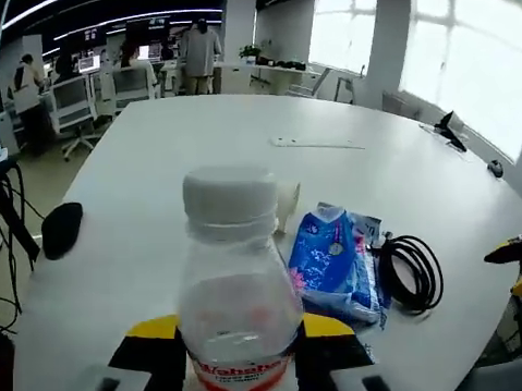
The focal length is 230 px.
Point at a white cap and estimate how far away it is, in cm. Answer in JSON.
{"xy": [223, 195], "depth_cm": 6.5}
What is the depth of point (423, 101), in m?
1.83
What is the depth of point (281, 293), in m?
0.08
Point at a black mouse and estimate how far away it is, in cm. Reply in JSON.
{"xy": [61, 224], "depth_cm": 25.3}
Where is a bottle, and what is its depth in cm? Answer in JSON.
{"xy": [240, 306], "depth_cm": 7.6}
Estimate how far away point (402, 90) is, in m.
2.09
